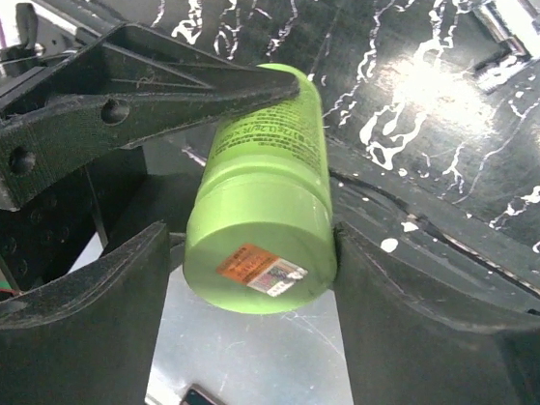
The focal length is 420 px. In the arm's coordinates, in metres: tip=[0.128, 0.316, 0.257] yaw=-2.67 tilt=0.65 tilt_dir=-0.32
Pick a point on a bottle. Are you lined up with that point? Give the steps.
Bottle: at (261, 254)
Where the gripper would land if lowered vertically: (249, 230)
Gap right in the image ≈ 0.013 m
Gap up in the image ≈ 0.005 m, ignoring height (the point only appears below the landing spot because of the viewpoint)
Image right, in the arm's axes = (cos(yaw), sin(yaw)) = (cos(-2.67), sin(-2.67)) = (-0.891, -0.454)
Image up, in the arm's axes = (-sin(yaw), cos(yaw)) = (0.454, -0.891)
Move = gap right × image right + gap up × image up = 0.013 × (-0.891, -0.454) + 0.005 × (0.454, -0.891) = (-0.009, -0.010) m
New position = tip + move = (0.128, 0.316) + (-0.009, -0.010) = (0.119, 0.306) m
Distance to move = √((-0.009)² + (-0.010)²) = 0.013 m
Lined up (within 0.02 m)? 0.013 < 0.02, so yes
